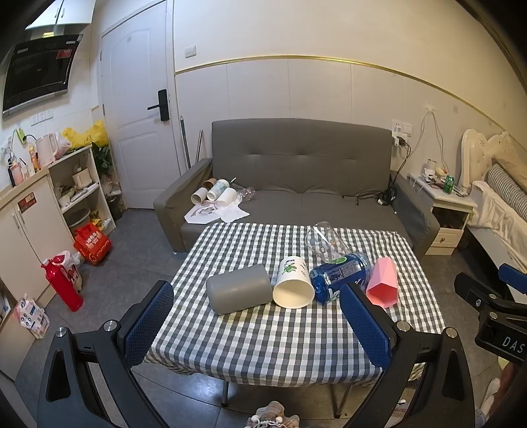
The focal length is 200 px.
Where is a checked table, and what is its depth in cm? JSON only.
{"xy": [263, 336], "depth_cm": 29.3}
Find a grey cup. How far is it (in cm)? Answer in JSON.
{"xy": [238, 289], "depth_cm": 30.8}
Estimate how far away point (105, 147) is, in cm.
138.5
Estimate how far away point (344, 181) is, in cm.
112.4
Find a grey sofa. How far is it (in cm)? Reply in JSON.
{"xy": [296, 165], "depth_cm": 116.4}
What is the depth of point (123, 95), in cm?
119.5
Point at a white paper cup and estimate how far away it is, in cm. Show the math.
Pixel: (293, 284)
Edges: (276, 278), (313, 287)
Span in pixels = √((313 - 276)² + (287 - 278)²) = 38 px
Physical span ≈ 6.2 cm
Depth = focal length · physical span / span in pixels = 200 · 6.2 / 38 = 32.6 cm
